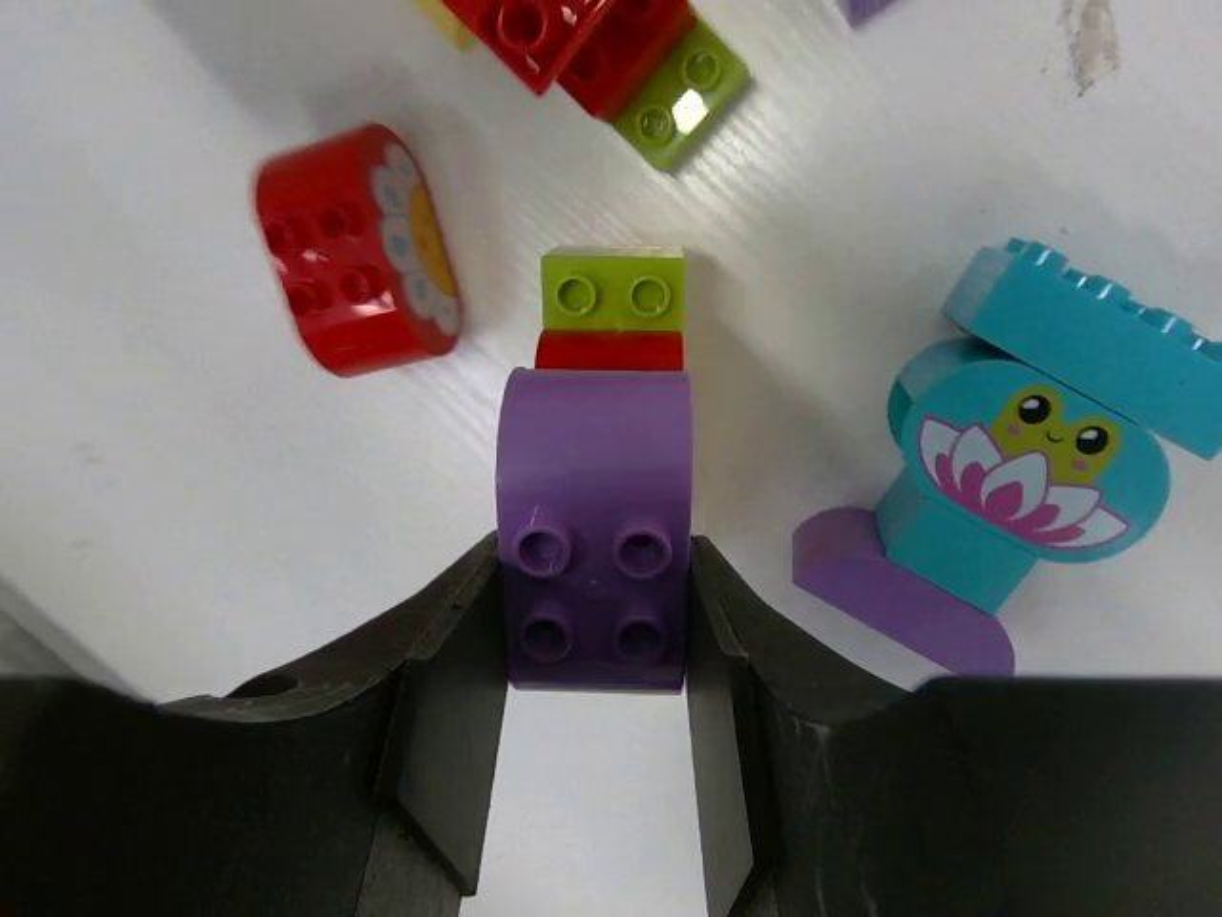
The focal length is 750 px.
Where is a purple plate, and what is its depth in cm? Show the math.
Pixel: (890, 574)
Edges: (799, 529), (1013, 651)
Size in the image = √((1013 - 799)² + (651 - 529)²) = 246 px
True size ≈ 6.3 cm
Depth = focal length · true size / size in the image = 750 · 6.3 / 246 = 19.2 cm
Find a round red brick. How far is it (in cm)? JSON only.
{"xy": [352, 249], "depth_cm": 18.8}
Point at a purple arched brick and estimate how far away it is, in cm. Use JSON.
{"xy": [592, 507], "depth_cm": 12.1}
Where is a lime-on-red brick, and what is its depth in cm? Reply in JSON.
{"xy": [611, 306], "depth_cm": 16.7}
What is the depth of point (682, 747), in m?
0.261
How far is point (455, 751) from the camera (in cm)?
9.4
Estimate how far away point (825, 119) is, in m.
0.191
